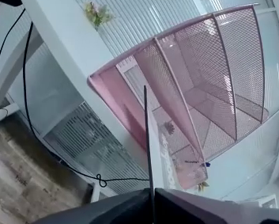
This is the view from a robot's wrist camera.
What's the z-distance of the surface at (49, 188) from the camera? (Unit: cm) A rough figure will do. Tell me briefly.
The camera is separated from the surface at (49, 188) by 59 centimeters.
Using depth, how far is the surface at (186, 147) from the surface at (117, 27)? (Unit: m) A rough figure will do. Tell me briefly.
Measured point to point, the surface at (186, 147) and the surface at (117, 27) are 0.70 meters apart.
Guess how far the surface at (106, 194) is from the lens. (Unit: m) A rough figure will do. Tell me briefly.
The surface at (106, 194) sits 1.00 meters from the camera.
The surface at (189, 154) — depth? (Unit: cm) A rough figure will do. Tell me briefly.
The surface at (189, 154) lies at roughly 26 centimeters from the camera.
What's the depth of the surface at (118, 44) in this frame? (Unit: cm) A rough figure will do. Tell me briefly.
From where the picture was taken, the surface at (118, 44) is about 64 centimeters away.
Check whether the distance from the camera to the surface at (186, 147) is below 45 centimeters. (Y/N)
Y.
